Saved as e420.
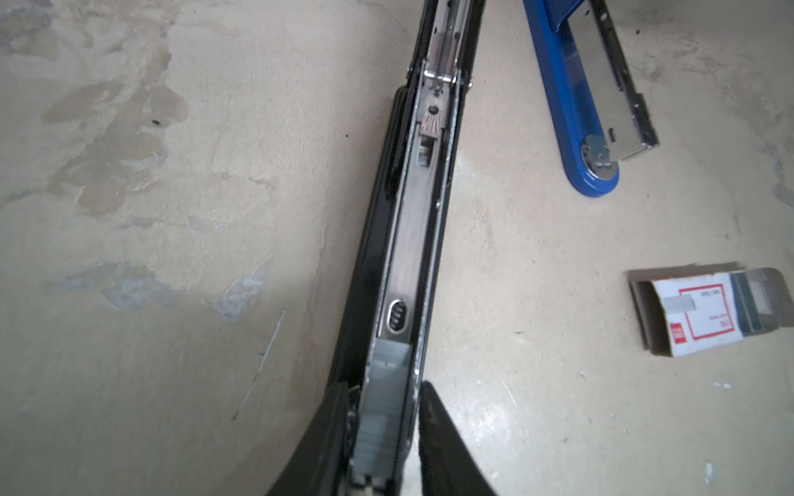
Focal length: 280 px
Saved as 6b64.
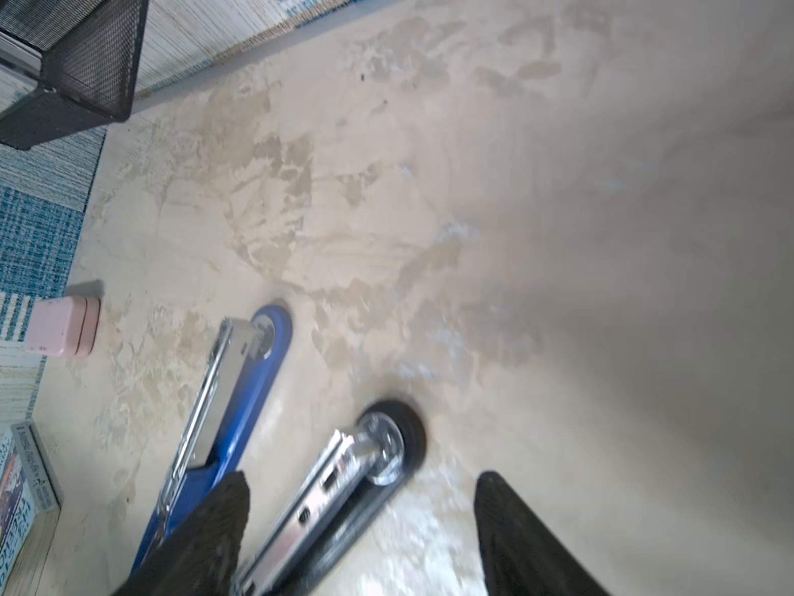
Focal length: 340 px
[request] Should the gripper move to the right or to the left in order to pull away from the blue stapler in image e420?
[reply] left
